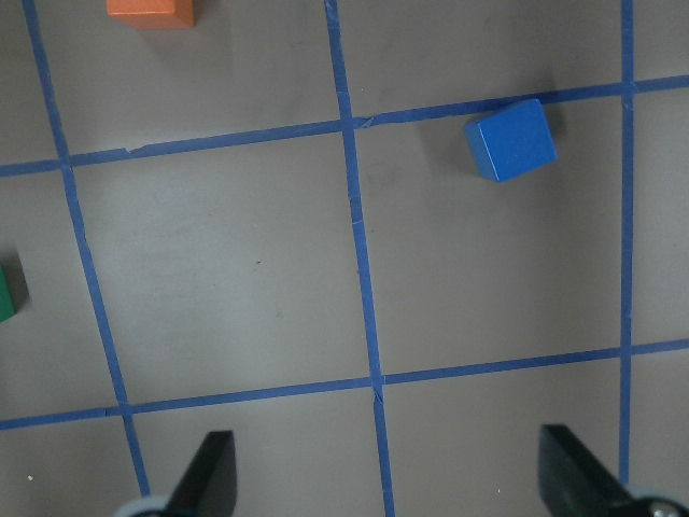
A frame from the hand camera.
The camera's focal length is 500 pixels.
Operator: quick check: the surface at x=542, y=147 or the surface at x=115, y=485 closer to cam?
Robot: The surface at x=542, y=147.
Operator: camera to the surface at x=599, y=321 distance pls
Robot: 46.8 centimeters.
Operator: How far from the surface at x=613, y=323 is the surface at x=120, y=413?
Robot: 48.2 centimeters.
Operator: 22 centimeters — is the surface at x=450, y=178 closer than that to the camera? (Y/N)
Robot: N.
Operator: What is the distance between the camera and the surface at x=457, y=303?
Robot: 46.3 centimeters.
